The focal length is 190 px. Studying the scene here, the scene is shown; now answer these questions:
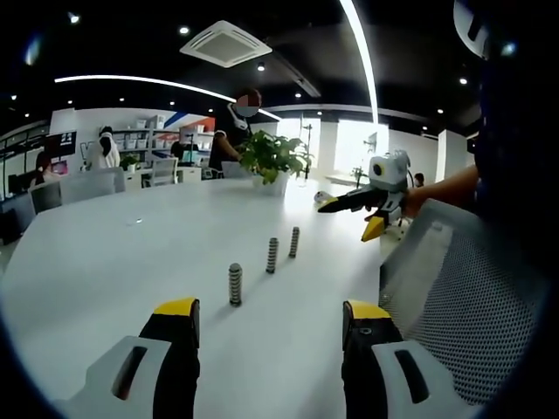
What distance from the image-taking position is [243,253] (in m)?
0.346

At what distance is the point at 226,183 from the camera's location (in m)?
1.231

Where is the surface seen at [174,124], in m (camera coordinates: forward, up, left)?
(4.021, 2.520, 2.757)

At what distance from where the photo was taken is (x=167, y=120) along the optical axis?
385.1 cm

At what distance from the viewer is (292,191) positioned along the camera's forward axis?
1.128 meters

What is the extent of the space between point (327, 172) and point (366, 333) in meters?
4.995

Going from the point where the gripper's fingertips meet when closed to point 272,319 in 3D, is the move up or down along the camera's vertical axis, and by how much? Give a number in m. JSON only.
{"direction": "down", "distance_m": 0.063}

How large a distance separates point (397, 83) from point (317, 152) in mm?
2923

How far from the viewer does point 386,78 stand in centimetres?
233.6

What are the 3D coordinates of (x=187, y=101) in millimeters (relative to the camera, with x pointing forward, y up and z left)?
(3962, 3193, 2445)

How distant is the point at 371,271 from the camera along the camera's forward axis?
309 mm

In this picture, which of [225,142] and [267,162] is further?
[225,142]

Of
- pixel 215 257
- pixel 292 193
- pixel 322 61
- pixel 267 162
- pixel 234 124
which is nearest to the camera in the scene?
pixel 215 257

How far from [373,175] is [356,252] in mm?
174

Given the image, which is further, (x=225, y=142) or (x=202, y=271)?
(x=225, y=142)

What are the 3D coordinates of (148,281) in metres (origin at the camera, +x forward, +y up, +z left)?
(0.220, -0.097, 0.192)

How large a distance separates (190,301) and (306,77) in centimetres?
437.4

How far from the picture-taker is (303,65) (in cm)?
267.3

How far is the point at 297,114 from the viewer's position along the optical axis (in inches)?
194.51

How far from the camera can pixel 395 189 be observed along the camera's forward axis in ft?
0.941

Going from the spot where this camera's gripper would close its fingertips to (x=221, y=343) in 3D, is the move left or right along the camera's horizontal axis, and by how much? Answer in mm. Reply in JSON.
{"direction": "left", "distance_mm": 60}

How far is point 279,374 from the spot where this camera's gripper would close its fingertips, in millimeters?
86

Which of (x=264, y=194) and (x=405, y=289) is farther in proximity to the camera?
(x=264, y=194)

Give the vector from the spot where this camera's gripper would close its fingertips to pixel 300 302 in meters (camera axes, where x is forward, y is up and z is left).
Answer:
(0.114, -0.056, -0.029)

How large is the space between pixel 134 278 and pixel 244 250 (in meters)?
0.216

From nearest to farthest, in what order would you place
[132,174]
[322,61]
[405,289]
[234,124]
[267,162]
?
[405,289] < [267,162] < [234,124] < [132,174] < [322,61]

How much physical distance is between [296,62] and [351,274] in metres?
3.847
